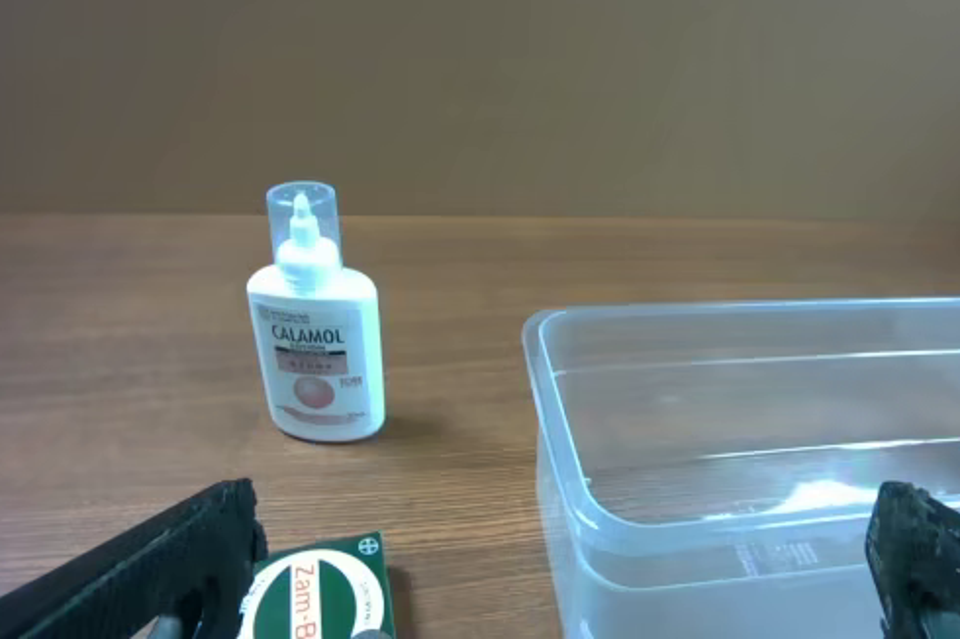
Prompt: Would tapping the green Zam-Buk box at <320, 592> from the right move it closer to the middle of the image?
Response: no

Prompt: Someone directly in front of the camera, looking back at it, wants to face the container at <737, 414>. Should they turn right or left?
Response: left

